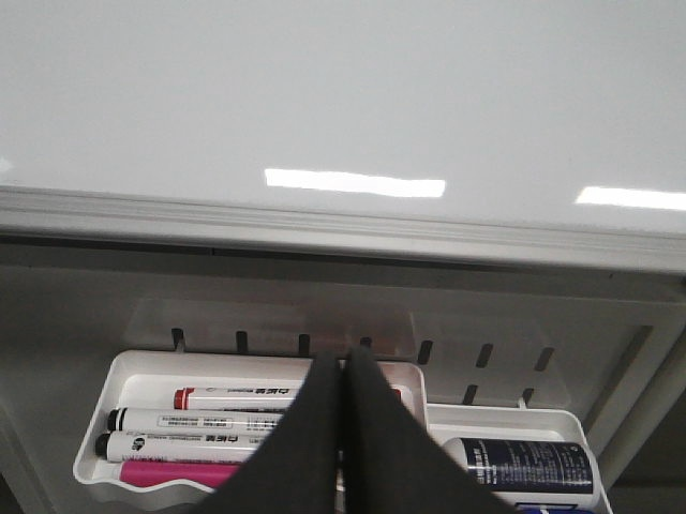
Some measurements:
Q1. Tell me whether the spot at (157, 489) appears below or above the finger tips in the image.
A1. below

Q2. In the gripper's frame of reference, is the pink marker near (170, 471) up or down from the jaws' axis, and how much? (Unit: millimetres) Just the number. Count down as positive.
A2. +151

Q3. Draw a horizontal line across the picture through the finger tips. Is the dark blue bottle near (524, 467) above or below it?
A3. below

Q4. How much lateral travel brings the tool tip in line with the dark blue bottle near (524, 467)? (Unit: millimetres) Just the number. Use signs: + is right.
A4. +113

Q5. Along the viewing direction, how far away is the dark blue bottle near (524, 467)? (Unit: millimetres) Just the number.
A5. 332

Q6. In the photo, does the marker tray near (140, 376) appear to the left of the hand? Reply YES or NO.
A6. YES

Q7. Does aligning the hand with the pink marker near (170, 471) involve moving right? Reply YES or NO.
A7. NO

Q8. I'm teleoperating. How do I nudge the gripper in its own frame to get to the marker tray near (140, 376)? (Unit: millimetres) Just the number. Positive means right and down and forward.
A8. -131, +127, +192

